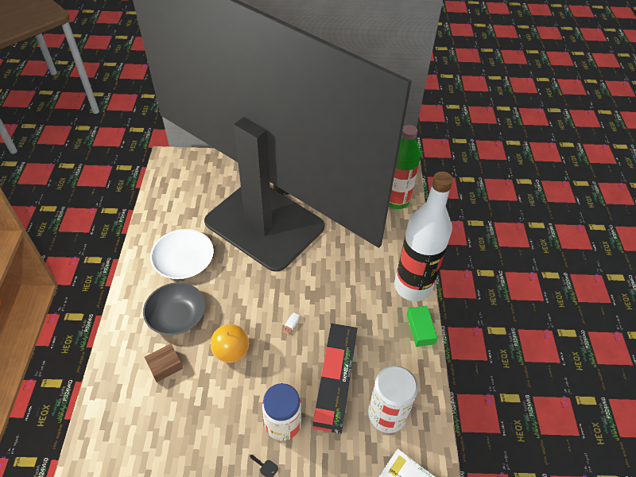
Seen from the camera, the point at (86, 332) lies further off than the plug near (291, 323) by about 30.4 in.
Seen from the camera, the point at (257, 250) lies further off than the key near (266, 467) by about 10.2 in.
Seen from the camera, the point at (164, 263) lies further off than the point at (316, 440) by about 8.1 in.
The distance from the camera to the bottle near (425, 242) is 37.9 in.
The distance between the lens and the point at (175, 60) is 40.7 in.
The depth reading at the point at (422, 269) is 40.3 in.
